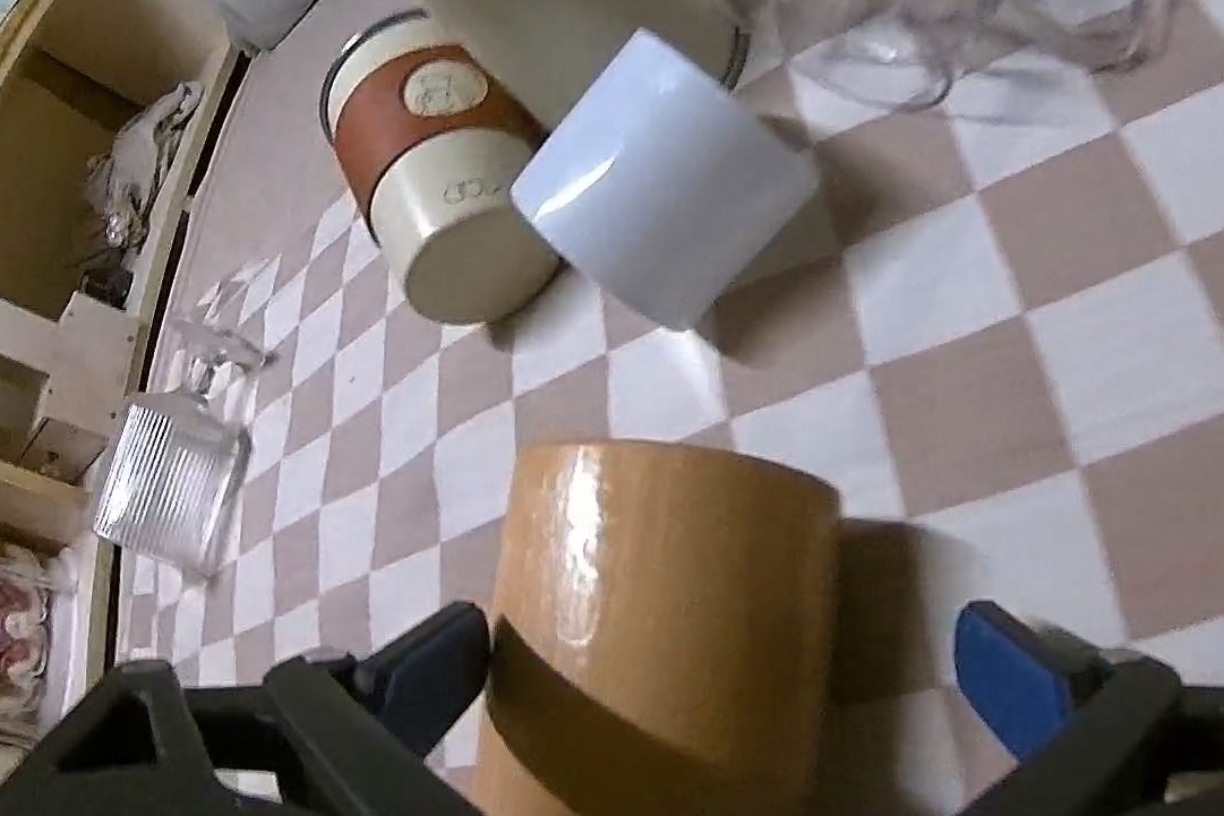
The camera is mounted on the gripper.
Query: If a banner gradually covered the image from the top down, which of the wooden cup at (x=662, y=581) or the white cup at (x=662, y=188) would be hidden first?
Result: the white cup
Query: In a y-up frame laid over the photo, is the y component of the offset vector from the white cup at (x=662, y=188) toward the wooden cup at (x=662, y=581) negative or positive?
Result: negative
Query: Sliding the camera sideways to centre the checkered cloth at (x=1222, y=357), which way should it move, left or right?
Result: right
Query: On which side should I place a label so it stays clear of the checkered cloth at (x=1222, y=357), right or left?
Result: left
Query: For an observer way out past the wooden cup at (x=662, y=581) and the white cup at (x=662, y=188), facing the camera, which would be the background object, the wooden cup at (x=662, y=581) or the white cup at (x=662, y=188)?
Result: the wooden cup
Query: Pulled directly away from the camera, would the white cup at (x=662, y=188) lead the way ahead of the wooden cup at (x=662, y=581)?
Result: yes
